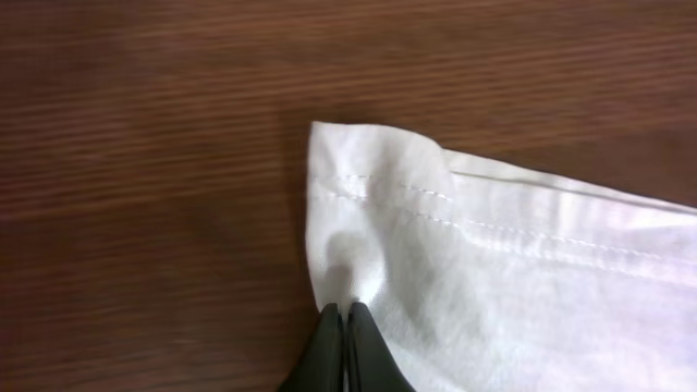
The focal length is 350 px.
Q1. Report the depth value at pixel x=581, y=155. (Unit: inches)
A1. 4.3

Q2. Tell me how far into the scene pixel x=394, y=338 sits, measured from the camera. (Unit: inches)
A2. 4.0

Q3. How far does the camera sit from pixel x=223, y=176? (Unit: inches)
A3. 4.3

